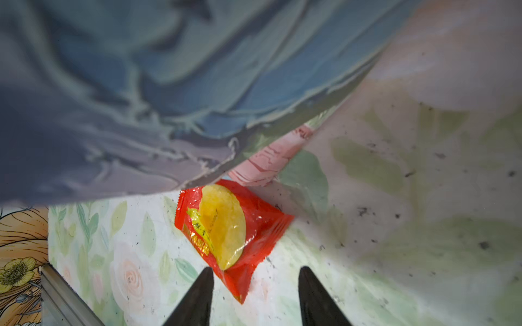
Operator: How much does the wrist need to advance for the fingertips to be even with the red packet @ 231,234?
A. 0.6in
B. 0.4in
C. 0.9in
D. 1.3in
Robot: D
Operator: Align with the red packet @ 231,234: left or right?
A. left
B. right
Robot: A
